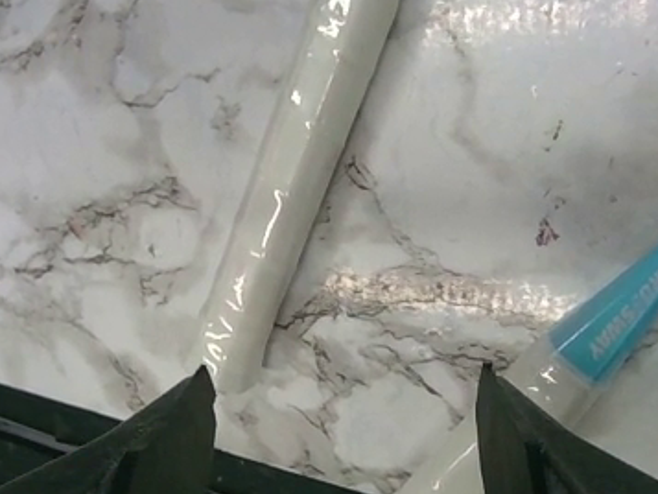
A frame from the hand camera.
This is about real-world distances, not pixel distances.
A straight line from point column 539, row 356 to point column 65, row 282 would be 23.8 cm long.
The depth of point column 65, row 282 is 35.4 cm.
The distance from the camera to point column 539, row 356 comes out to 20.9 cm.
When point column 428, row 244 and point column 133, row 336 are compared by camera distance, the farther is point column 133, row 336.
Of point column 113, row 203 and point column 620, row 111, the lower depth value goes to point column 620, row 111.
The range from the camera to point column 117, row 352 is 34.3 cm.
